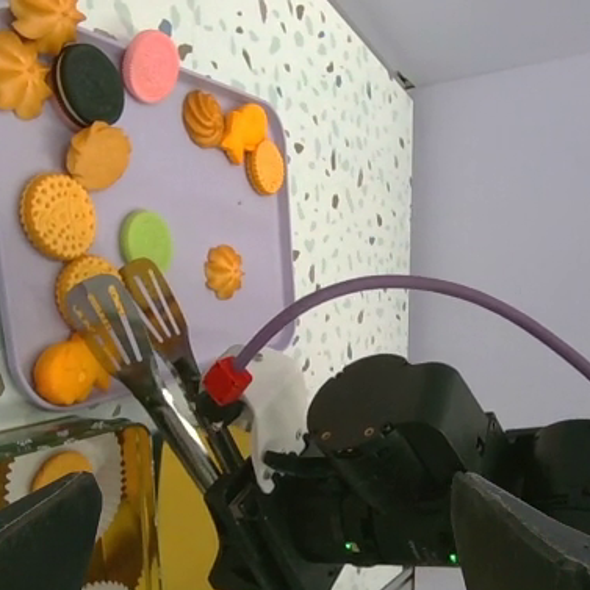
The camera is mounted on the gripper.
Sliding the camera sideways to centre the purple tray near x=204, y=194, which way should it move, right or left? Answer in JSON. -> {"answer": "left"}
After a vertical cut through the gripper's center, which piece, right or left, should I keep to get rid of the orange cookie near x=57, y=207? Answer in JSON. -> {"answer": "right"}
